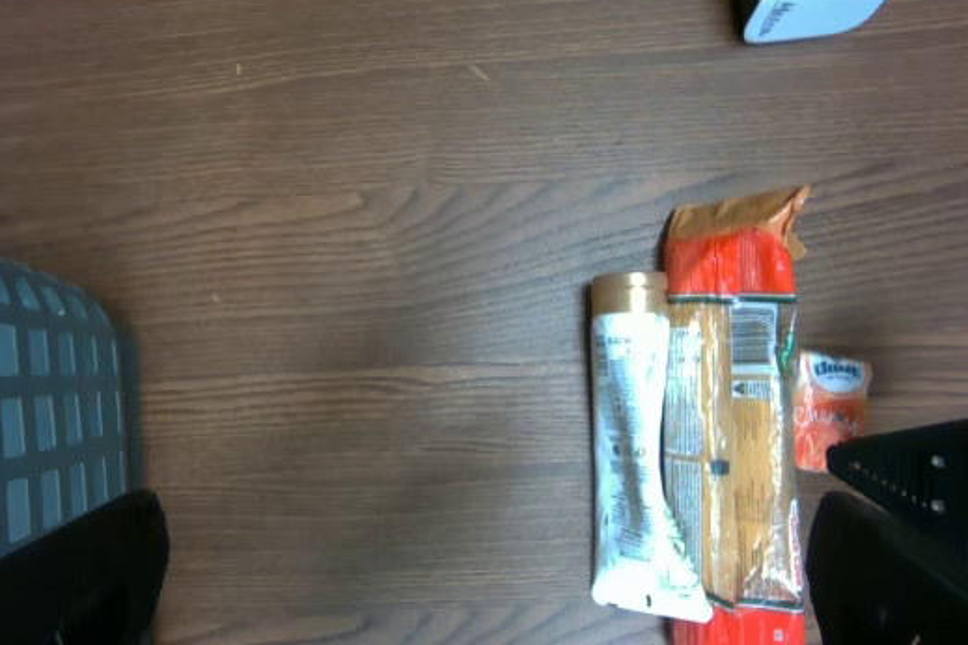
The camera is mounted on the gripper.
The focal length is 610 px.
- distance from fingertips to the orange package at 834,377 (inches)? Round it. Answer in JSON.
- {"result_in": 14}
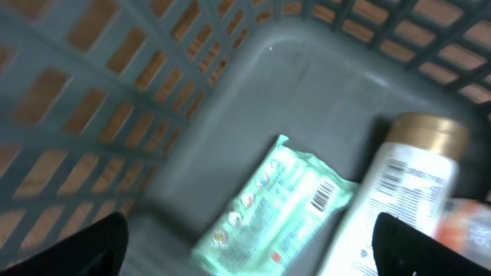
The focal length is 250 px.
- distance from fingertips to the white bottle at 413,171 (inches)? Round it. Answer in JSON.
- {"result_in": 5}
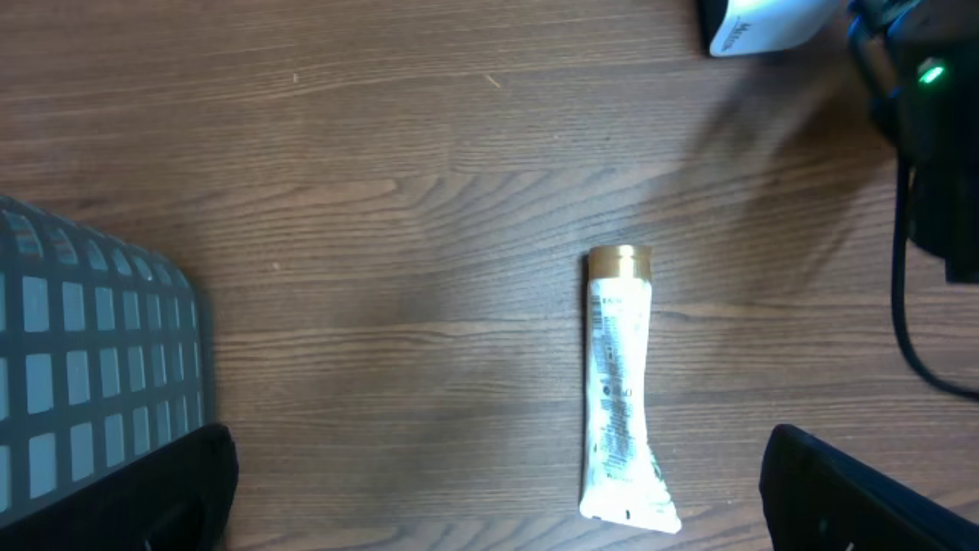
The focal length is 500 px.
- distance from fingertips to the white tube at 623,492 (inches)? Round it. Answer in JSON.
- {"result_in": 12}
